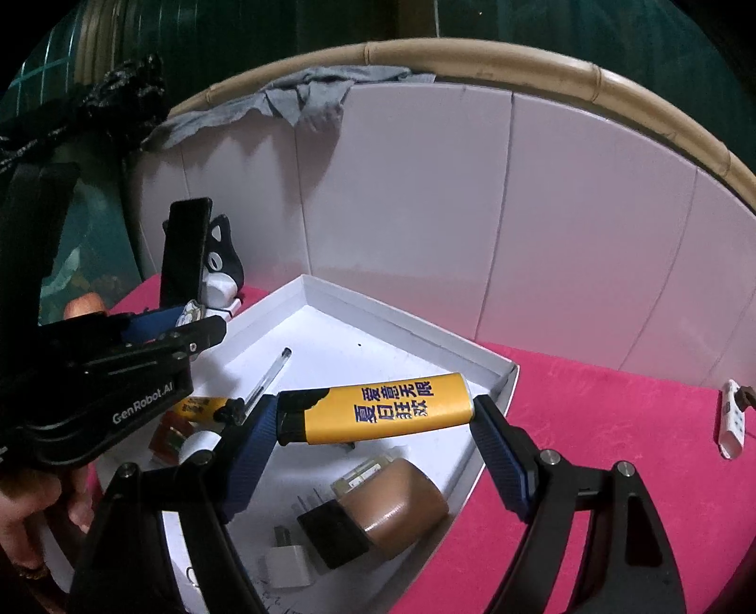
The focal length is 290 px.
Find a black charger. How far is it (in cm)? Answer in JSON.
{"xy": [330, 533], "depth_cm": 14.1}
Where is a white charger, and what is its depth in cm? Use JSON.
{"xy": [288, 562], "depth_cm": 11.9}
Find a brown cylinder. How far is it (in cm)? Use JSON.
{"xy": [396, 500], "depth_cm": 13.6}
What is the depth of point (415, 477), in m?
0.145
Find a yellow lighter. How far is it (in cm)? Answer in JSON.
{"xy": [387, 409], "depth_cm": 10.5}
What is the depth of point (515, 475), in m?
0.065
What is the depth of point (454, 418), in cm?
10.4
